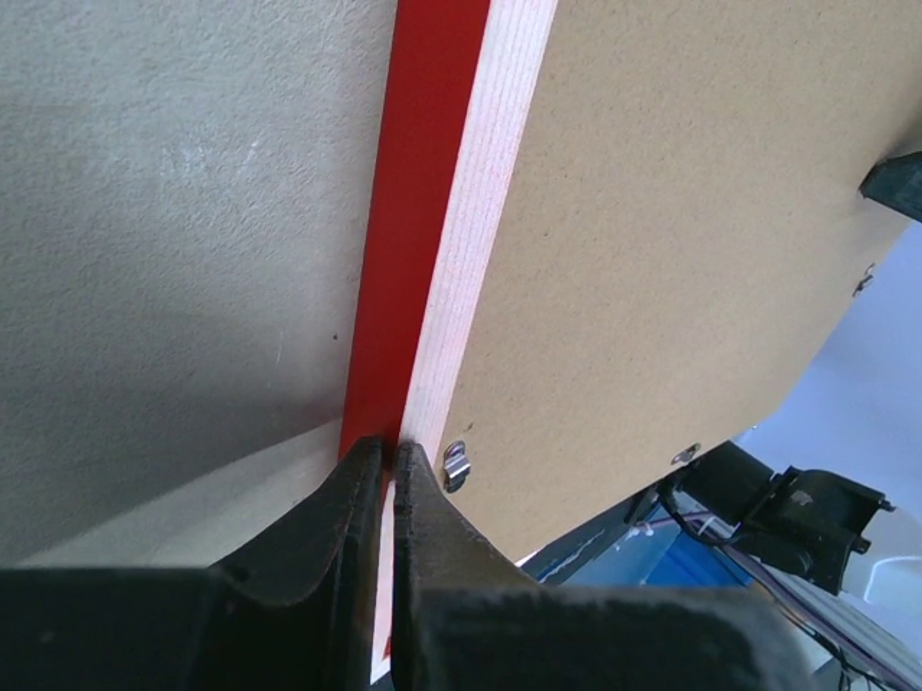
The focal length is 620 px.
The side offset from the fingertips to the plain brown backing board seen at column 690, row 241 works out to 9.8 cm to the right.
Counting only the direction the gripper points, the plain brown backing board is ahead of the jaw tips by 8.4 cm.
